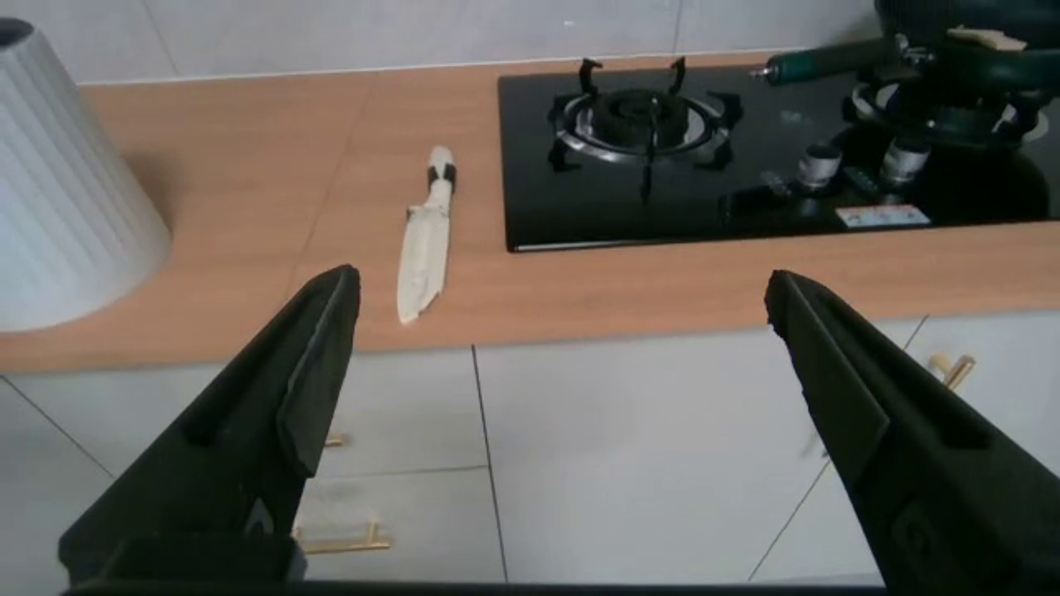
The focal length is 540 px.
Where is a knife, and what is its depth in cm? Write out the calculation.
Pixel: (428, 240)
Endpoints: (404, 232), (449, 238)
Size in pixels = √((449 − 404)² + (238 − 232)²) = 45 px
True size ≈ 4.4 cm
Depth = focal length × true size / size in pixels = 540 × 4.4 / 45 = 52.8 cm
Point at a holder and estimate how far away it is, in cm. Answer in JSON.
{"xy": [60, 182], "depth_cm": 40.0}
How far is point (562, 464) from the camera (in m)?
0.625
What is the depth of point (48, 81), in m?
0.389
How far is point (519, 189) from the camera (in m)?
0.565
